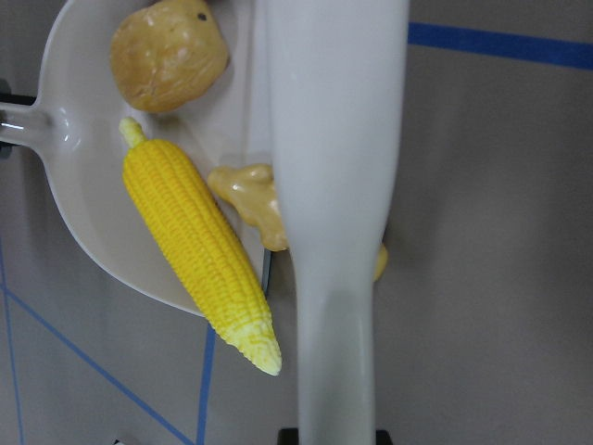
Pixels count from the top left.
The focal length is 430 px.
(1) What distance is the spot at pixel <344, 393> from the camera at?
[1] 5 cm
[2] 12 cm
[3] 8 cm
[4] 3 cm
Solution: [2]
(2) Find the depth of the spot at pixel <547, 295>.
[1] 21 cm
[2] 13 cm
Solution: [1]
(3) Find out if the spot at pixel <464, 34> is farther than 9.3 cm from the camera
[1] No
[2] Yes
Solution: [2]
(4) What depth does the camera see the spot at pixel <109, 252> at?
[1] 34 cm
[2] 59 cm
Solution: [1]
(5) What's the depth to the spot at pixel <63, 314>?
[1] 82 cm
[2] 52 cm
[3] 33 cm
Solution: [2]
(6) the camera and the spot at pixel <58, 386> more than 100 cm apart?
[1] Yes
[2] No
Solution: [2]
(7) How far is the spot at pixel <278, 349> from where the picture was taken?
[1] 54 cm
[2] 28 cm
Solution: [2]
